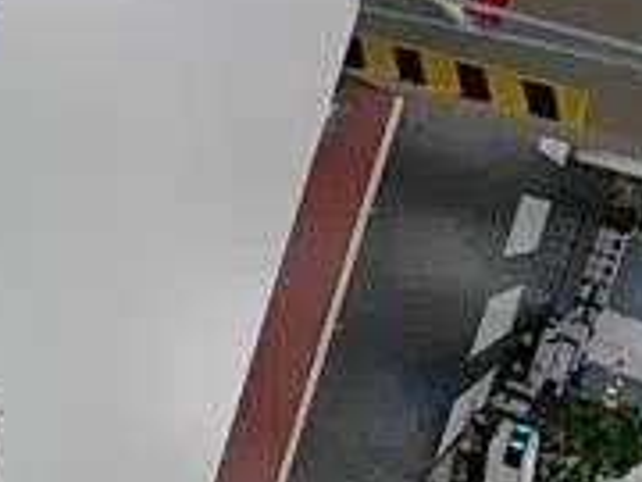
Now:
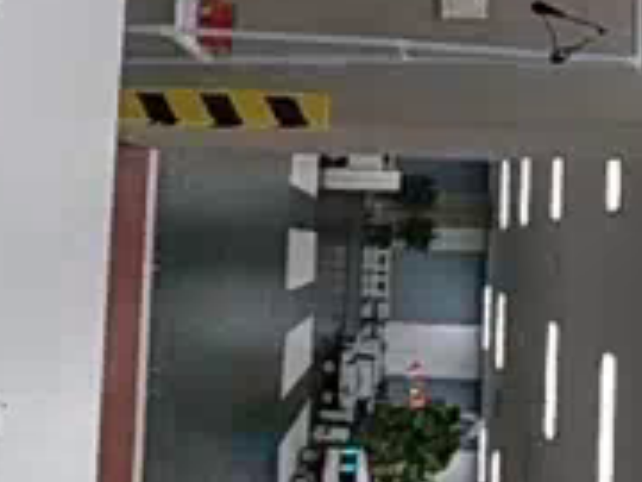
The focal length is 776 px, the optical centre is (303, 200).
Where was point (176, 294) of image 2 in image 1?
[387, 239]
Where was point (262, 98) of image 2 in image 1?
[519, 80]
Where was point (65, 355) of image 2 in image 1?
[197, 401]
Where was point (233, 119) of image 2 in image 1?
[482, 95]
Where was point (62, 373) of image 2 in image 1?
[190, 418]
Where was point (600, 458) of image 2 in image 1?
out of view
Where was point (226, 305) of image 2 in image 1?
[436, 258]
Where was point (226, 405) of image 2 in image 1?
[410, 353]
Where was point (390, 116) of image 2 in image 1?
out of view
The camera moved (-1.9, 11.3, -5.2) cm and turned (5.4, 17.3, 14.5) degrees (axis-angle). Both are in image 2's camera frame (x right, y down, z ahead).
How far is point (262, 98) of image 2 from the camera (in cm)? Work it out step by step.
In image 1: (519, 80)
Lens distortion: small
Corrected for the turn = (519, 80) rotated by (-5.4, -17.3, -14.5) degrees = (255, 137)
Disparity in y = 137 − 98 = 39 px
Pixels from centre = 137 − 200 = -63 px
Depth = (focal length × move down − pixels from centre × move ahead) ÷ disparity = (776 × 11.3 − (-63) × (-5.2)) ÷ 39 = (8768.8 − 327.6) ÷ 39 = 8441.2 ÷ 39 = 216.4 cm
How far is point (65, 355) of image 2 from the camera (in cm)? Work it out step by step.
In image 1: (197, 401)
Lens distortion: small
Corrected for the turn = (197, 401) rotated by (-5.4, -17.3, -14.5) degrees = (8, 556)
Disparity in y = 556 − 355 = 201 px
Pixels from centre = 556 − 200 = 356 px
Depth = (focal length × move down − pixels from centre × move ahead) ÷ disparity = (776 × 11.3 − 356 × (-5.2)) ÷ 201 = (8768.8 − (-1851.2)) ÷ 201 = 10620 ÷ 201 = 52.8 cm
